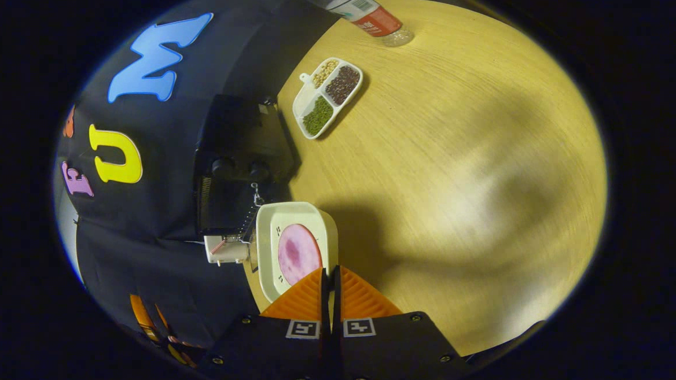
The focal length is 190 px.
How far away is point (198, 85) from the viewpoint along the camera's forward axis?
0.995ft

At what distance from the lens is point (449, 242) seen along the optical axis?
14.2cm

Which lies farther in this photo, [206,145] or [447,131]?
[206,145]

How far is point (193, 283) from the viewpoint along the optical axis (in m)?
0.70

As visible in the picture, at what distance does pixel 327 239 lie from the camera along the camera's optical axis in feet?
0.45

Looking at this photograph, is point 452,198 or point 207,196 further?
point 207,196

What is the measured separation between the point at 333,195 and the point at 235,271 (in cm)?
98.6

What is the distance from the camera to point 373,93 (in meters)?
0.21

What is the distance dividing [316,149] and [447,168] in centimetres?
21.4

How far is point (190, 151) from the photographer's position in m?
0.50

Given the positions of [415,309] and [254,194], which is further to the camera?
[254,194]

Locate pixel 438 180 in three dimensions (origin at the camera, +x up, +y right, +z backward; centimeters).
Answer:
(1.0, 9.5, -15.6)

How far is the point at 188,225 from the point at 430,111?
3.062ft

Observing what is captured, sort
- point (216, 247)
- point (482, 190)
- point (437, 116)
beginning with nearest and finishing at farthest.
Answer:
point (482, 190) → point (437, 116) → point (216, 247)

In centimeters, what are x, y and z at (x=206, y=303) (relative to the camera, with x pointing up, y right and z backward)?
(-88.3, -88.6, -78.2)

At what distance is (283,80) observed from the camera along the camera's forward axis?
1.392 feet

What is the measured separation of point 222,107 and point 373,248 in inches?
16.07

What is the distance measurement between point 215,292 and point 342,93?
1.34 metres

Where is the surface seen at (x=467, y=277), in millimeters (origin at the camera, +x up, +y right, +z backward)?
(-90, 121, -119)

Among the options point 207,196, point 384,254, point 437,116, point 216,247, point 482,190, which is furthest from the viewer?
point 216,247

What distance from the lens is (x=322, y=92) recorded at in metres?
0.28

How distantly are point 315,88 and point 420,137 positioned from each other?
0.23 meters

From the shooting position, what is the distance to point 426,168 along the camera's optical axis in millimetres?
166
